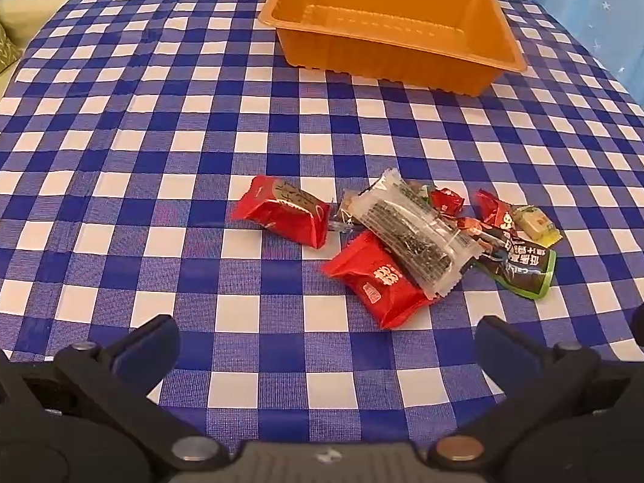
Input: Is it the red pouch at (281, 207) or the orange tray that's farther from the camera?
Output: orange tray
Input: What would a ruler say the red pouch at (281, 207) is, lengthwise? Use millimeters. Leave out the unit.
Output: 61
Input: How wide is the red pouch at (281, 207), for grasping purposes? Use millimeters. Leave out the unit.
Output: 35
